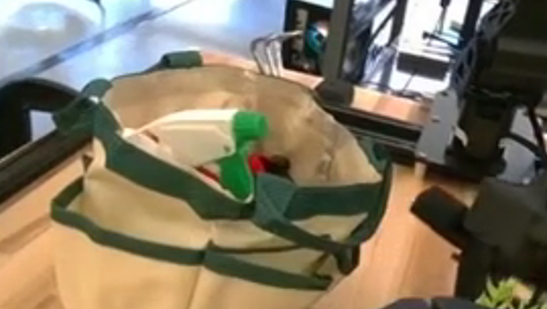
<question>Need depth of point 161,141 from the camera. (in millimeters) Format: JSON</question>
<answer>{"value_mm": 373}</answer>
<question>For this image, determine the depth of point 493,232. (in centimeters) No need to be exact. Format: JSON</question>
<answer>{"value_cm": 38}</answer>
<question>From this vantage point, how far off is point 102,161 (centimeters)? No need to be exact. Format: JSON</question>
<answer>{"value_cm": 38}</answer>
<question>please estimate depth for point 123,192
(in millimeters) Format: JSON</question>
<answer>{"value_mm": 367}</answer>
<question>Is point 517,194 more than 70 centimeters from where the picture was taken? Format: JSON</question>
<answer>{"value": false}</answer>
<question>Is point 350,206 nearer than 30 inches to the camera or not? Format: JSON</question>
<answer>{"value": true}</answer>
